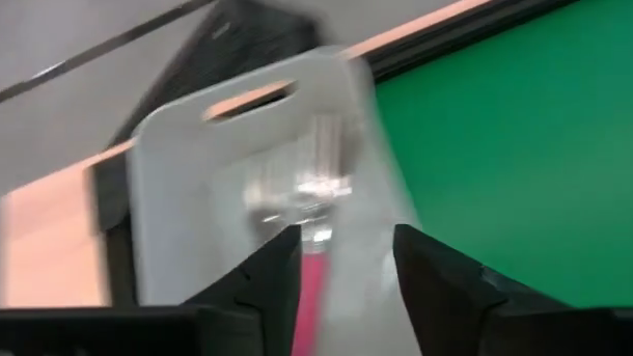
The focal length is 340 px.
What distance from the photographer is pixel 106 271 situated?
0.256 metres

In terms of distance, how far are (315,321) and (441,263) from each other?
166mm

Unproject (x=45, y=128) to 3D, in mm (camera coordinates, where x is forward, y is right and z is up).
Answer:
(1538, -1250, 229)

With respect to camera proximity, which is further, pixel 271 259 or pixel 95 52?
pixel 95 52

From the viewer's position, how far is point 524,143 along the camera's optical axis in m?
0.234

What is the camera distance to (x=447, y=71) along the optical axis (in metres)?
0.264

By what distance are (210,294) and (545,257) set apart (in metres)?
0.221

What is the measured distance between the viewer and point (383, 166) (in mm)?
246

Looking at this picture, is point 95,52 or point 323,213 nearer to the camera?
point 323,213

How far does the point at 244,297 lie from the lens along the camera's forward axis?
62mm

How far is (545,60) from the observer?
0.250m

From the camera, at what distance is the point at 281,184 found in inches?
9.86

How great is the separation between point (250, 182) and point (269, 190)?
0.65 inches

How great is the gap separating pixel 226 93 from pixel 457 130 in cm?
16.5

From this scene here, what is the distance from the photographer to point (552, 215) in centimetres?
21.5

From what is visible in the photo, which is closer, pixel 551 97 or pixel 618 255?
pixel 618 255

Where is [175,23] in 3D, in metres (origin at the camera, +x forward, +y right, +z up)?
(1.592, -0.667, 0.732)

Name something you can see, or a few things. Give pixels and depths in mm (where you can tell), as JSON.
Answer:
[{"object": "pink-red fork", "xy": [314, 288], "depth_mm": 228}, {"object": "clear bin", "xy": [191, 147]}]
